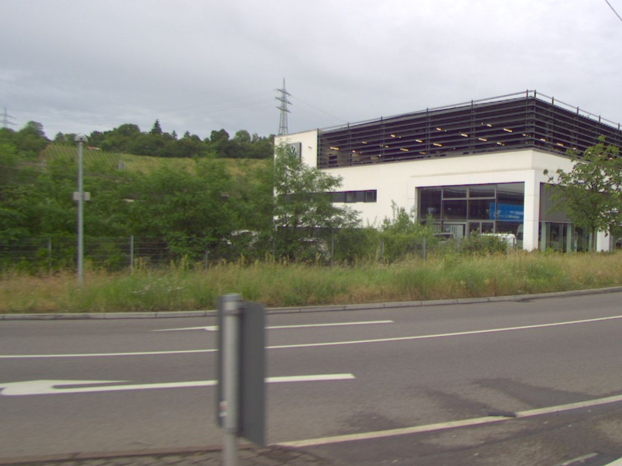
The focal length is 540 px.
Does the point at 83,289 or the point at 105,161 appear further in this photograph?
the point at 105,161

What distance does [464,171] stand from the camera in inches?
1814

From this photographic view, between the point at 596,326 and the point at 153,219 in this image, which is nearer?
the point at 596,326

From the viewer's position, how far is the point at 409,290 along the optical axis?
14303 mm

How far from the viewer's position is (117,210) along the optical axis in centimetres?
1992

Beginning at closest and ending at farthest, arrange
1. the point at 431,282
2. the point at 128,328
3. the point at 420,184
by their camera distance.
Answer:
the point at 128,328, the point at 431,282, the point at 420,184

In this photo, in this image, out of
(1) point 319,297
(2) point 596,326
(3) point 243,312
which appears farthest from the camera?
(1) point 319,297

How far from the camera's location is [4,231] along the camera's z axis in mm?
18531

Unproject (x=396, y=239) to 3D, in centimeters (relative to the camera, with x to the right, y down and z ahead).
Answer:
(406, 28, 2540)

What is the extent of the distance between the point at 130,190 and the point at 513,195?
2233 inches

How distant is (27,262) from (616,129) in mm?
52921

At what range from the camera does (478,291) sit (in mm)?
14846

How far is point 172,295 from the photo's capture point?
44.3 feet

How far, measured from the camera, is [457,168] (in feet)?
153

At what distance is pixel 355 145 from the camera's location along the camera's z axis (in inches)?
2592

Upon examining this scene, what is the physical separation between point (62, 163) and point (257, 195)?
716cm

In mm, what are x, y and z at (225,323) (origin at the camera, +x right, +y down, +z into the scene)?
(-1663, 1740, 11031)

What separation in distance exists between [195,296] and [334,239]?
9.62m

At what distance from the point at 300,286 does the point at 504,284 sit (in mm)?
6095

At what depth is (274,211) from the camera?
20.3m

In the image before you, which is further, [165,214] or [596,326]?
[165,214]

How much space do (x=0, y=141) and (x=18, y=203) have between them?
2955 millimetres

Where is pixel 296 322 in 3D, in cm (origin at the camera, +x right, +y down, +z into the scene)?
(-26, 173, 1092)
